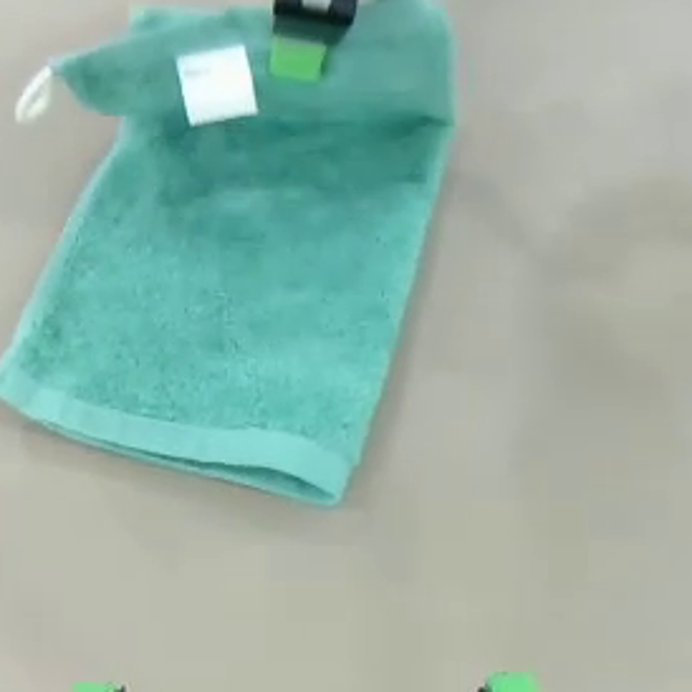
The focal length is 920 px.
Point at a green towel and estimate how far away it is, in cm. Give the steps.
Pixel: (213, 319)
Opposite edges: (172, 465), (270, 23)
Apparent span = sqrt((270 - 172)^2 + (465 - 23)^2) = 453 px
Real span ≈ 20.0 cm
Depth = focal length * real span / apparent span = 920 * 20.0 / 453 = 40.6 cm
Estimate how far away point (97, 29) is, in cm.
53.0
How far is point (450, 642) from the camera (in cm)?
37.3
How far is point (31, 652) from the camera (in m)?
0.373
